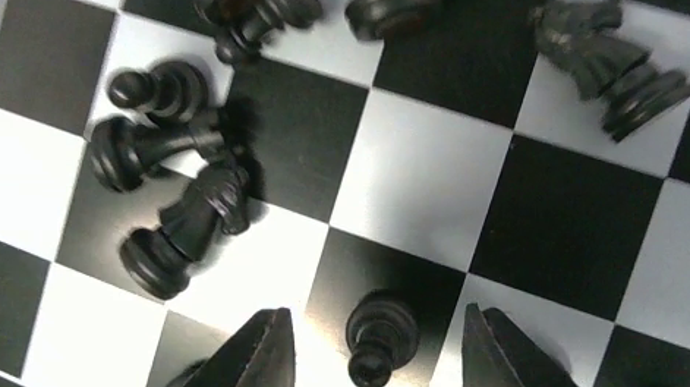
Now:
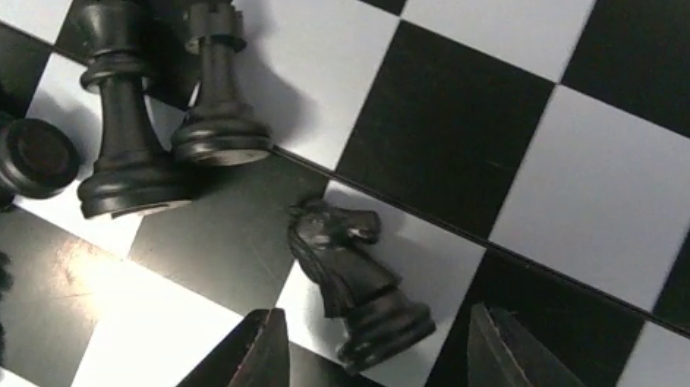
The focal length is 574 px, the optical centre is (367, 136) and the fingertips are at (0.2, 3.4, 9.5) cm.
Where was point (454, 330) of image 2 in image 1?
out of view
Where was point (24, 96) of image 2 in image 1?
out of view
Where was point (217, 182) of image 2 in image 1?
[451, 3]
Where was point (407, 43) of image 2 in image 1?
out of view
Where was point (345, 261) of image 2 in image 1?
[598, 44]
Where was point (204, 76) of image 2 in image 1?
out of view
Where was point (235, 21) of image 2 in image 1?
out of view
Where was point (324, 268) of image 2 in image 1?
[579, 53]
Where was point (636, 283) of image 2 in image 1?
out of view
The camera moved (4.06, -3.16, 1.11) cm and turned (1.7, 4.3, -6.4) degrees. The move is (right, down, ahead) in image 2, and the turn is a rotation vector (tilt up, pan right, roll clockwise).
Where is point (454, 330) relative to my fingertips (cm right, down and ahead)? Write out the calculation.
Match in image 1: out of view, so can't triangulate
Depth by eye ≈ 10.6 cm
Right of the camera = (x - centre x) * depth / focal length = (454 - 367) * 10.6 / 574 = 1.6 cm
Down from the camera = (y - centre y) * depth / focal length = (330 - 136) * 10.6 / 574 = 3.6 cm
From the fingertips = (right, down, depth) - fingertips = (1.6, 3.6, 10.6) - (0.2, 3.4, 9.5) = (1.4, 0.2, 1.1) cm
If I closed now, would that point be between the fingertips? maybe
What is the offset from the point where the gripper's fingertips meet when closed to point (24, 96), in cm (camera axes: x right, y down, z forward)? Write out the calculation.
Match in image 1: out of view, so can't triangulate
Depth by eye ≈ 11.6 cm
Right of the camera = (x - centre x) * depth / focal length = (24 - 367) * 11.6 / 574 = -6.9 cm
Down from the camera = (y - centre y) * depth / focal length = (96 - 136) * 11.6 / 574 = -0.8 cm
From the fingertips = (right, down, depth) - fingertips = (-6.9, -0.8, 11.6) - (0.2, 3.4, 9.5) = (-7.1, -4.2, 2.1) cm
If I closed now, would that point be between the fingertips? no
